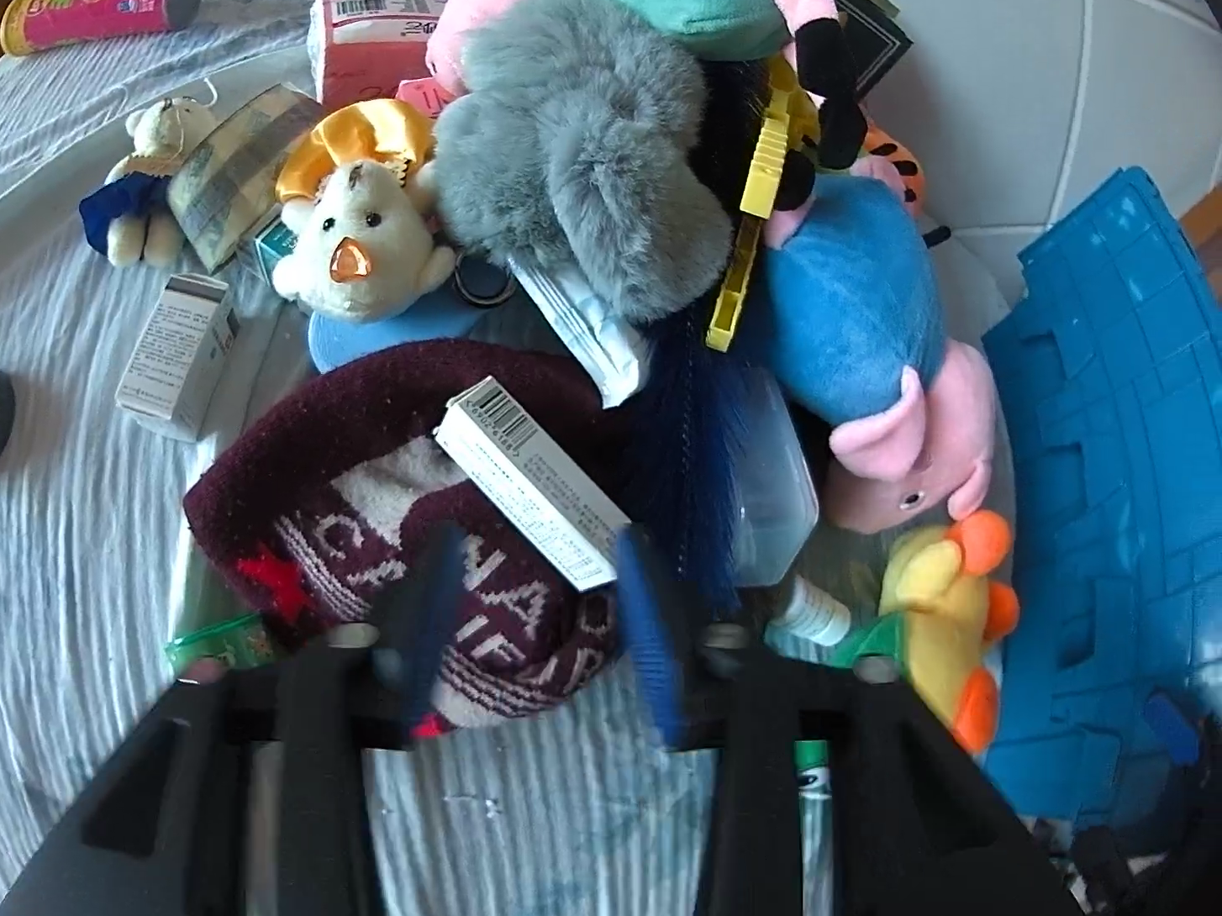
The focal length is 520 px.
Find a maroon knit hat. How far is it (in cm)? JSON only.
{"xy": [382, 501], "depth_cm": 17.2}
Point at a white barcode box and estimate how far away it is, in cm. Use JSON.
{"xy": [534, 484], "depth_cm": 14.8}
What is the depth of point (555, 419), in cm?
17.3
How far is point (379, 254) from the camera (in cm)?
15.6
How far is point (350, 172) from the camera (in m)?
0.15
